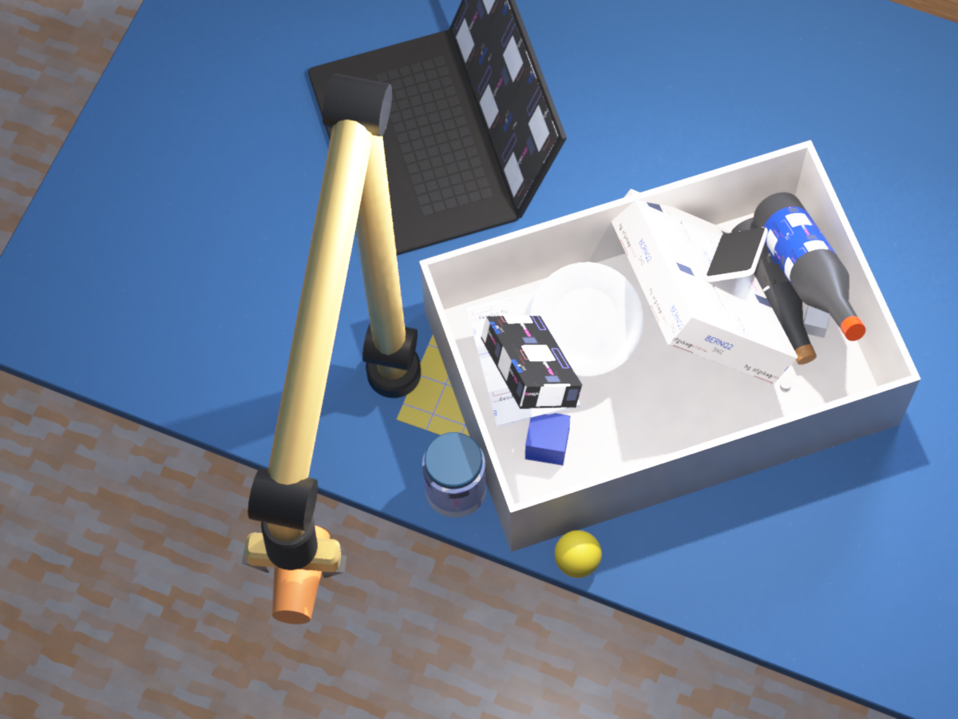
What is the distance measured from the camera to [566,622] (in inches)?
141.75

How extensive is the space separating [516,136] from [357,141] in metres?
0.80

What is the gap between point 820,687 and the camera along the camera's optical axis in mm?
2905

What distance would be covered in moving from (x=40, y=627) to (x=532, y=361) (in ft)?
4.00

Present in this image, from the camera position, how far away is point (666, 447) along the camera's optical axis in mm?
3029

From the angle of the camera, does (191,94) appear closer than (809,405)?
No

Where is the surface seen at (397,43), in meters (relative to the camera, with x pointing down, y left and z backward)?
(-0.501, 0.129, -3.304)

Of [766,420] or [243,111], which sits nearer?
[766,420]

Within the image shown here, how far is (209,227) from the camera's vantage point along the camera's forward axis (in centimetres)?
319.1

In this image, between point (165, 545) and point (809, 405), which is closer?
point (809, 405)

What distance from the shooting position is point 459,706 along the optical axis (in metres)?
3.54

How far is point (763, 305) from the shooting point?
2.98m

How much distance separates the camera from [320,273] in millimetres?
2367

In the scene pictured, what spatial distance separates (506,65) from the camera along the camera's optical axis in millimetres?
3130

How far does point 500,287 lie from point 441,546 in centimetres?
70.1

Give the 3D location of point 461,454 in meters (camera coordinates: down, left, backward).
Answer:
(0.132, 0.025, -2.897)

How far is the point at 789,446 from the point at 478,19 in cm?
81.9
